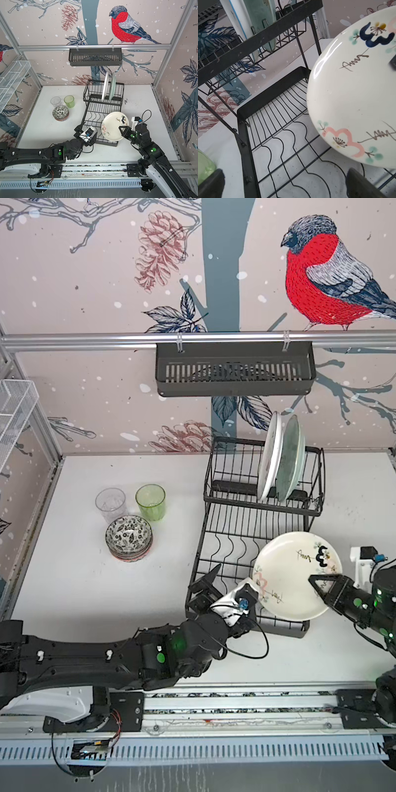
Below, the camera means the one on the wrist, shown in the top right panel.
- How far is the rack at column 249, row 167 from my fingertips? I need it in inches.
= 8.4
